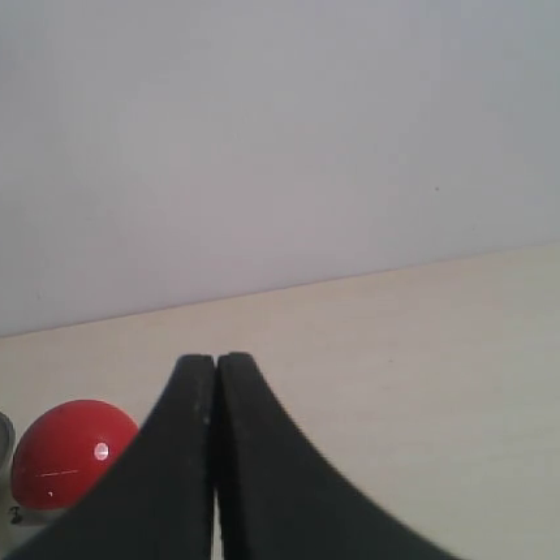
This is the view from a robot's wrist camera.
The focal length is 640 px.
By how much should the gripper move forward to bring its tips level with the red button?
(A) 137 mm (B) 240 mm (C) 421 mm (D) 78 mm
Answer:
B
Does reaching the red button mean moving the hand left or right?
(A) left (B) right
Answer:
A
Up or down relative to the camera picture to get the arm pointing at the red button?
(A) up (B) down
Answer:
B
